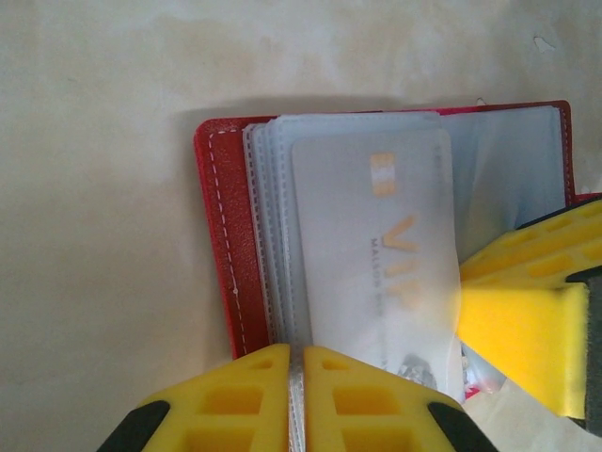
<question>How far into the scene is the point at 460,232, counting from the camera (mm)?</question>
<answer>About 127 mm.</answer>
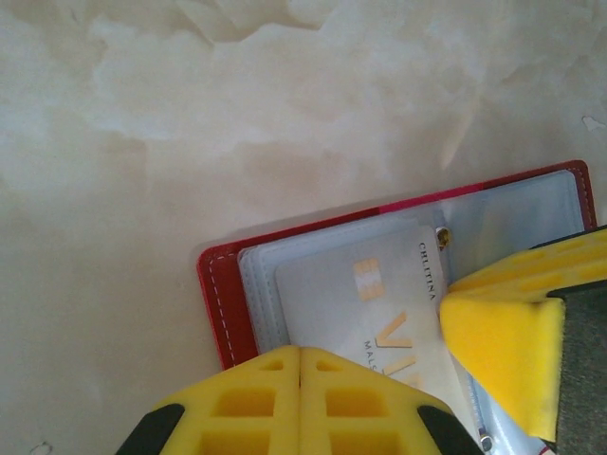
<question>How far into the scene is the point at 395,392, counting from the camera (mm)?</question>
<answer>About 68 mm.</answer>
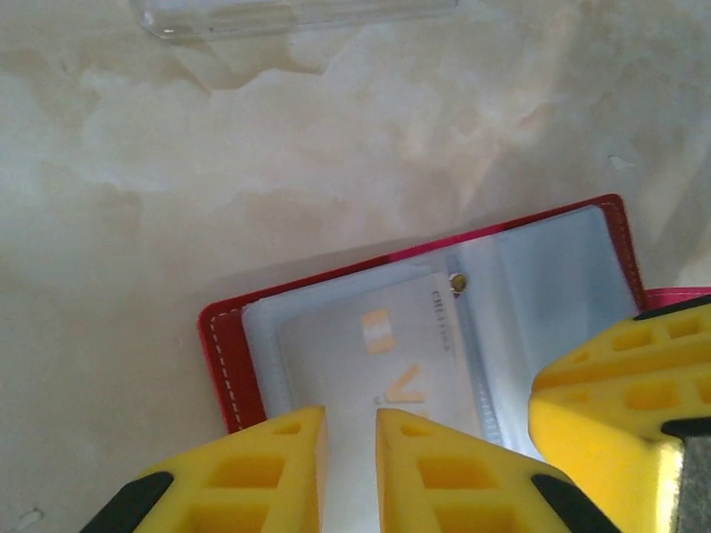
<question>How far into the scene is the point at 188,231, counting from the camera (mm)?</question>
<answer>About 112 mm.</answer>
